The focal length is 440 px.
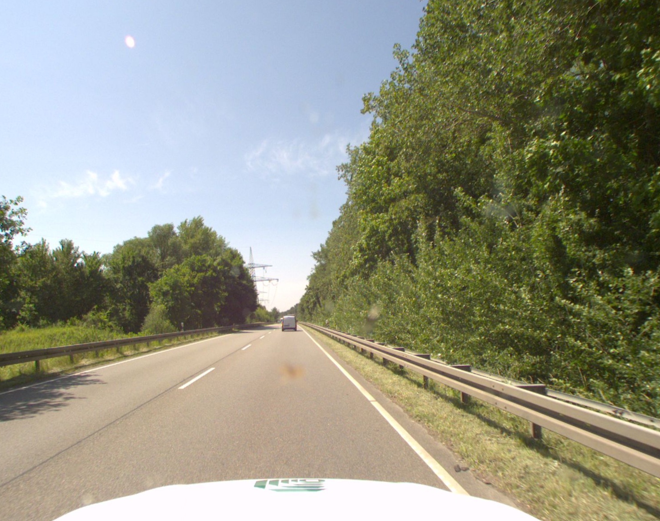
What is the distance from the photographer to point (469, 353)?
11.7 m

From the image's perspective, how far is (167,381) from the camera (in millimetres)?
10142

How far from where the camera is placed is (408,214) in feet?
59.9

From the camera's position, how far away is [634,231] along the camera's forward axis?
31.9 ft

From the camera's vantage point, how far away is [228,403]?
748 centimetres

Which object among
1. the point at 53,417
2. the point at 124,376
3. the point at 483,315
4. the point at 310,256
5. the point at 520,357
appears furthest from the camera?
the point at 310,256

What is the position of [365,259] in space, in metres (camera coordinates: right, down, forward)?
(1.93, 0.01, 25.80)

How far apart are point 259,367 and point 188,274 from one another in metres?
33.3

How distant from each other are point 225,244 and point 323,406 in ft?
208

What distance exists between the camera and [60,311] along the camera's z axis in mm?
50973

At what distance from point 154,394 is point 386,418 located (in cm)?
494

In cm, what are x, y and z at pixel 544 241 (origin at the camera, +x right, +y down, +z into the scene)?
(428, -33, 949)

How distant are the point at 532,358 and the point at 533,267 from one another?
89.7 inches

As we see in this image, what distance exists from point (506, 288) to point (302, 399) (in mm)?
4468

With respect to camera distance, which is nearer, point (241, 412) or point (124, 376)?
point (241, 412)

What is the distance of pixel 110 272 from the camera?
5630 cm

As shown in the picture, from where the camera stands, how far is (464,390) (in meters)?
5.93

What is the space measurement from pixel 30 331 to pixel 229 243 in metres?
30.9

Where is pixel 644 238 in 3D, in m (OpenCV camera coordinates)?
(6.22, -0.37, 9.58)

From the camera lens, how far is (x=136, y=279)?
184 feet

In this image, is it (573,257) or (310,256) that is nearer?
(573,257)

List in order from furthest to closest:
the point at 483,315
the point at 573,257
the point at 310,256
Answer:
the point at 310,256 → the point at 483,315 → the point at 573,257
